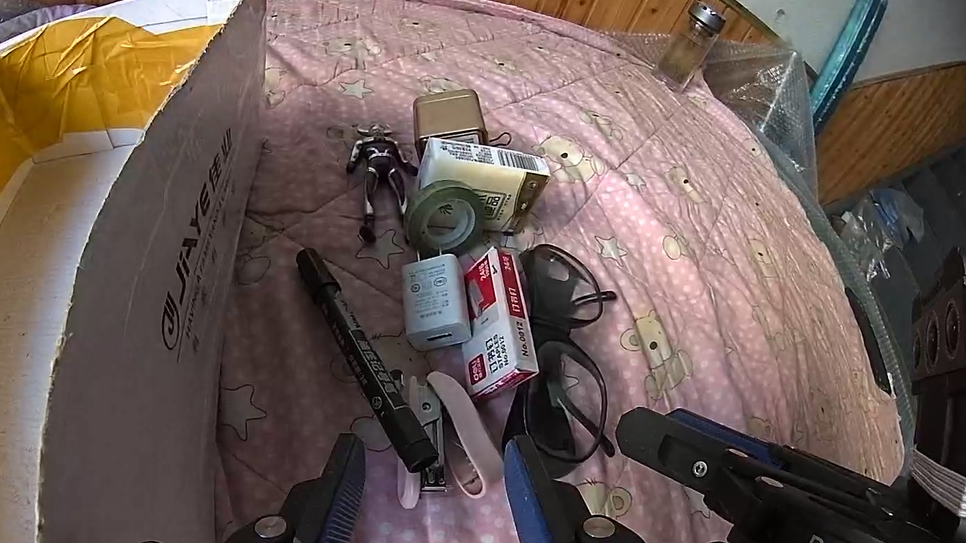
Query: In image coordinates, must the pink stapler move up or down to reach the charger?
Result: up
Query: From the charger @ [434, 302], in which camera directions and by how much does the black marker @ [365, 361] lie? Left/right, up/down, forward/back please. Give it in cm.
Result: 3.0 centimeters left, 2.8 centimeters down, 2.9 centimeters back
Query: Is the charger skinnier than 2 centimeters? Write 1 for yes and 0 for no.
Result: 0
